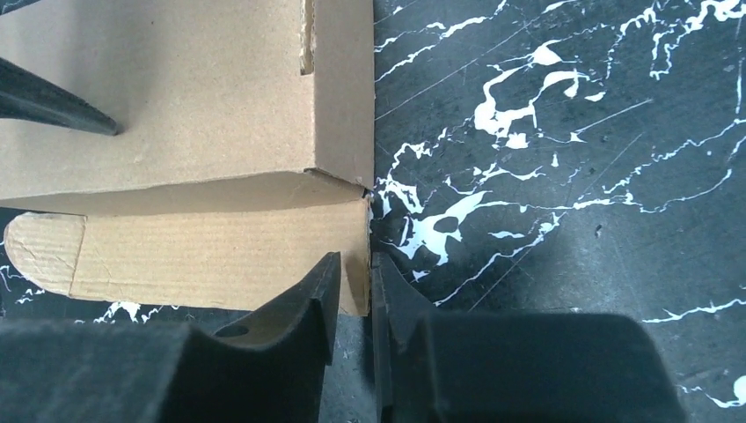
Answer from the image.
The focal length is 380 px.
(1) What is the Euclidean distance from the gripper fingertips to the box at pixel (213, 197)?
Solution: 62 mm.
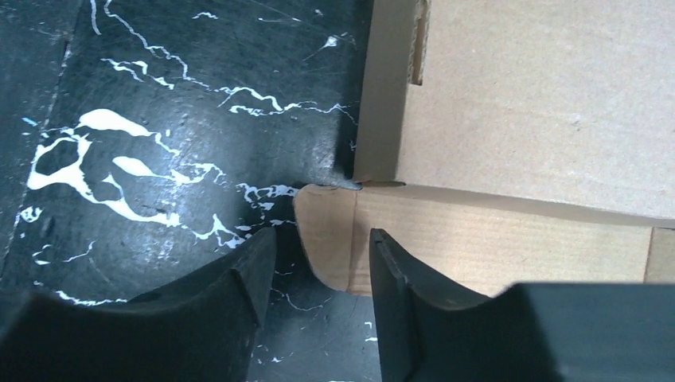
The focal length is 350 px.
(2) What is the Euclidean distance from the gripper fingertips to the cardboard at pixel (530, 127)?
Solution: 90 mm.
